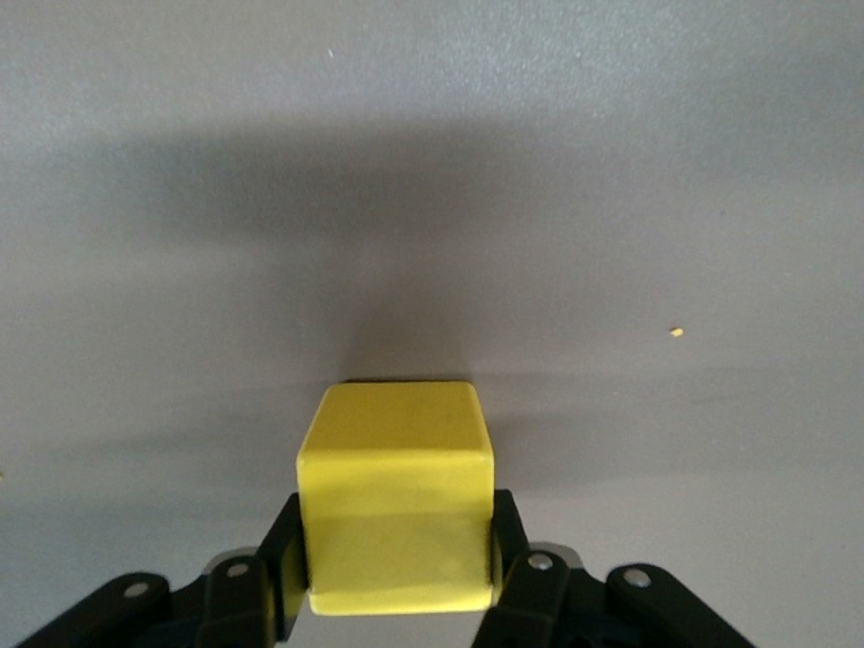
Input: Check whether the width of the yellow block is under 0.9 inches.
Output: no
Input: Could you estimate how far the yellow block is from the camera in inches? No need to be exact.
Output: 5
